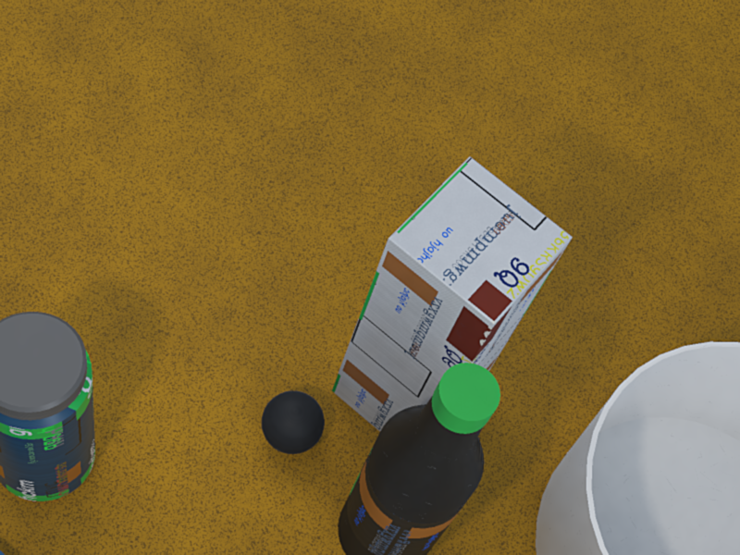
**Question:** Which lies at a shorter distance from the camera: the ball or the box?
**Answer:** The closer one is the box.

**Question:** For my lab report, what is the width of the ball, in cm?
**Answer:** Approximately 3.9 centimeters.

